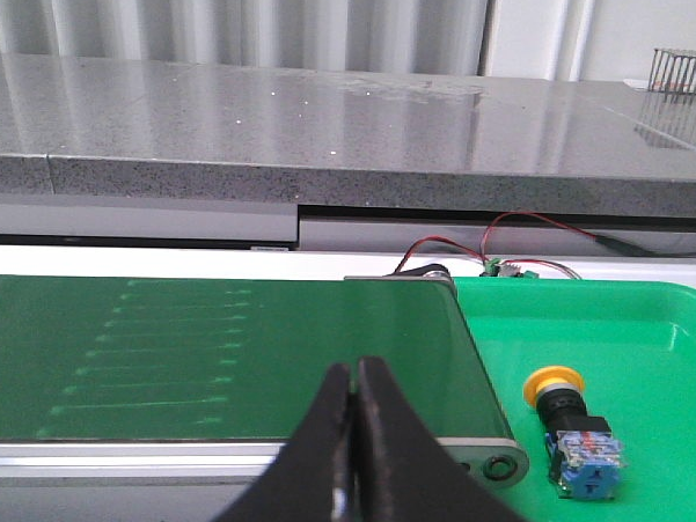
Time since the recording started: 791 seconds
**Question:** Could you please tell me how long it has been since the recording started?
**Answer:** 791 seconds

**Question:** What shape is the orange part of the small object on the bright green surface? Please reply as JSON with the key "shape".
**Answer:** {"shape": "round"}

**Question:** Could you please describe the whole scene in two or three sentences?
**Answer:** A dark green panel with a silver-coloured frame sits beside a bright green surface, on which rests a small item with orange, black and bluish parts. Behind them are some red and black wires and a shiny, speckled grey slab. A dark, blurry gripper reaches in from the bottom of the photo.

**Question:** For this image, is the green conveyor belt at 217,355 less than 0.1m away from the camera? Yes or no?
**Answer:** no

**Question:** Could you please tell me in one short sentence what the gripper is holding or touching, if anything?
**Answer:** The gripper does not appear to be holding or touching anything.

